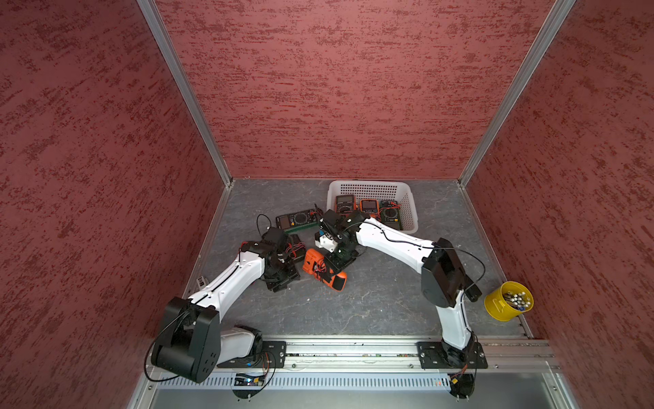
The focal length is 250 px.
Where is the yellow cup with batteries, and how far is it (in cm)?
(507, 302), 74.9 cm
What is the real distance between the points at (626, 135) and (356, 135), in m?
0.774
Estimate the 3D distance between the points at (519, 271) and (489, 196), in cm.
32.8
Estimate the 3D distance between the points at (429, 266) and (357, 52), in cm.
70.7
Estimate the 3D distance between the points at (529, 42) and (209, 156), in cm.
127.9
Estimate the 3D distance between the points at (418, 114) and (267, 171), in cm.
74.5
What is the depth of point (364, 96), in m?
0.936
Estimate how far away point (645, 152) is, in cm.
53.6
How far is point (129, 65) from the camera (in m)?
0.675
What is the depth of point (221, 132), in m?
1.059
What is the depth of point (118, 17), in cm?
64.2
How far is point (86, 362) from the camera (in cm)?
55.9
